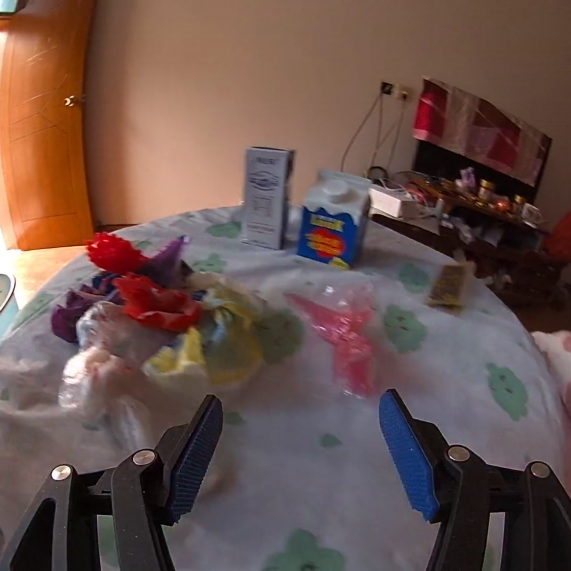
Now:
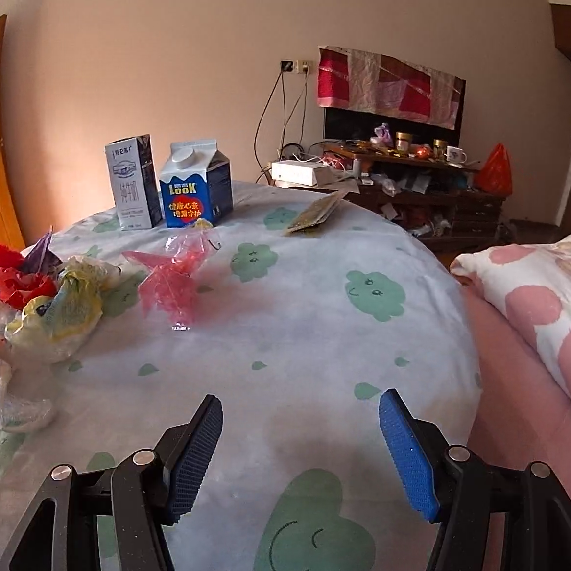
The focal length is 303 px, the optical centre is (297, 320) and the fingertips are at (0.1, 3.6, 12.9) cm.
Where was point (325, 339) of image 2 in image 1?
[479, 431]
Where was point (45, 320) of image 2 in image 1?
[206, 363]
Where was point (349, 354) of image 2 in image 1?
[496, 450]
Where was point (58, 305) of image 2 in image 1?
[217, 345]
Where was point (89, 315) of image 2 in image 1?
[247, 359]
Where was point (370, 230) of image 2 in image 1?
[494, 315]
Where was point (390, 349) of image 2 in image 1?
[521, 448]
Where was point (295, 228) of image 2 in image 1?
[438, 301]
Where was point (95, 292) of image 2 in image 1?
[254, 332]
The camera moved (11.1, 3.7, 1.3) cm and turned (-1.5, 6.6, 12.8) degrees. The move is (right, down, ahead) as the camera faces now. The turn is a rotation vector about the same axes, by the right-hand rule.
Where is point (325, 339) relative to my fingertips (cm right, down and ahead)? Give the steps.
Same point in image 1: (479, 431)
Lens distortion: too large to triangulate
Estimated depth ~ 18.9 cm
Right of the camera = (x - centre x) * depth / focal length = (325 - 297) * 18.9 / 303 = 1.7 cm
Down from the camera = (y - centre y) * depth / focal length = (339 - 320) * 18.9 / 303 = 1.2 cm
Offset = (right, down, depth) - fingertips = (1.7, 1.2, 18.9) - (0.1, 3.6, 12.9) = (1.6, -2.4, 6.0) cm
Between the fingers? no
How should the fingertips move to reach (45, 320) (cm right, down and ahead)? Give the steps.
Same point in image 1: (206, 363)
Lens distortion: too large to triangulate
Estimated depth ~ 16.5 cm
Right of the camera ~ -18.5 cm
Down from the camera ~ 0.0 cm
Offset = (right, down, depth) - fingertips = (-18.5, 0.0, 16.5) - (0.1, 3.6, 12.9) = (-18.6, -3.6, 3.6) cm
Between the fingers? no
